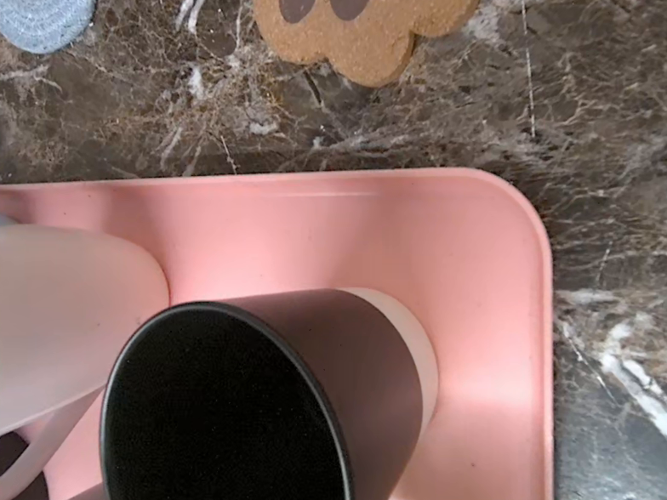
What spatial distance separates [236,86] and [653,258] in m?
0.194

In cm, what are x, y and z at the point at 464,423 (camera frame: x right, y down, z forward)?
(5.3, 6.4, 23.3)

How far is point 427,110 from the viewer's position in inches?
9.20

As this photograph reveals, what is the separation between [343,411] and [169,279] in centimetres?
17.8

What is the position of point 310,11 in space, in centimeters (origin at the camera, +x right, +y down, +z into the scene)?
(-1.0, -9.9, 24.8)

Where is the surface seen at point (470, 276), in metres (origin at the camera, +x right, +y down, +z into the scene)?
(0.055, 0.009, 0.226)

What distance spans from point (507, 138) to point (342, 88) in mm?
76

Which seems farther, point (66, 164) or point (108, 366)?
point (66, 164)

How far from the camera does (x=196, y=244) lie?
0.291m

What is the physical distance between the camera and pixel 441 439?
239 mm

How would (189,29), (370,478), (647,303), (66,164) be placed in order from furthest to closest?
1. (66,164)
2. (189,29)
3. (647,303)
4. (370,478)

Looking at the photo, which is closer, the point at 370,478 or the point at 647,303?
the point at 370,478

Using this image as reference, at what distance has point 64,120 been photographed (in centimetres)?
33.5

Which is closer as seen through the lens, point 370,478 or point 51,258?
point 370,478

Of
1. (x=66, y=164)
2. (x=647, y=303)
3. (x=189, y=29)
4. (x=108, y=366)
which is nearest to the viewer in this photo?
(x=647, y=303)

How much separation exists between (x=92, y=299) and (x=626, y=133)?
22.2cm

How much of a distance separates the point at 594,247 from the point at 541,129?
0.046 meters

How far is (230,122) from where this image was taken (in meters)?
0.281

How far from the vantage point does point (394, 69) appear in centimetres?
23.3

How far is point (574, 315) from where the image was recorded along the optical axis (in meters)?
0.213

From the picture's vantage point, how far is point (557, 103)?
210mm

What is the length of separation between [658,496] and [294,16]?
0.229 m

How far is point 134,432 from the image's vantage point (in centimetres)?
19.0
